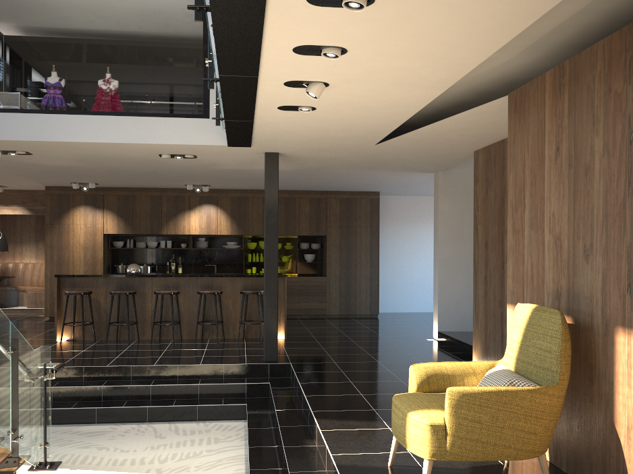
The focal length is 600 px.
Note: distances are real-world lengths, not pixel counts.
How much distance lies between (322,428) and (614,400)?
225 cm

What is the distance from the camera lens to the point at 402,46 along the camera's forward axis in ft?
12.1

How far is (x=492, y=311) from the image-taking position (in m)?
6.99

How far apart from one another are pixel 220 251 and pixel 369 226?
131 inches

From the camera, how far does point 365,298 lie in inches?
504

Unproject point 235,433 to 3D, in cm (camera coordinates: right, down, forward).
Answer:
(-88, 212, 641)

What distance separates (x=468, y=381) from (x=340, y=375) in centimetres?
299

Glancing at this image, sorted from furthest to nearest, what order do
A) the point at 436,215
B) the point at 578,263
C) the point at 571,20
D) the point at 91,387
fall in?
the point at 436,215, the point at 91,387, the point at 571,20, the point at 578,263

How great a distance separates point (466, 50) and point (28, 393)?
441 centimetres

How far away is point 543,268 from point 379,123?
2.40 meters

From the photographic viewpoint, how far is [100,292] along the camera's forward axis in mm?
9338

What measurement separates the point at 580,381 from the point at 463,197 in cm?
606

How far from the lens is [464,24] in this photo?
334 cm

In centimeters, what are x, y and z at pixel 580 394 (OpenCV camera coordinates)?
(164, 98, 373)

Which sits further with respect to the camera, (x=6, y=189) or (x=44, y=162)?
(x=6, y=189)

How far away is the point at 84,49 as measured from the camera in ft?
96.8

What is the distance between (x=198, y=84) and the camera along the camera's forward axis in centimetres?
2964

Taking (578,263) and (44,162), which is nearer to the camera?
(578,263)

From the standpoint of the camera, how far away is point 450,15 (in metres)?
3.21

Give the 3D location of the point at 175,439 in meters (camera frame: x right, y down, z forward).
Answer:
(-1.46, 2.11, 6.17)

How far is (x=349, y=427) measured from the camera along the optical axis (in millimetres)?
4829

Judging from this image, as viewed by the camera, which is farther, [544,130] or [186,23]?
[186,23]

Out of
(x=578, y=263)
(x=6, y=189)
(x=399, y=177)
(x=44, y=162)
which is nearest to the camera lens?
(x=578, y=263)
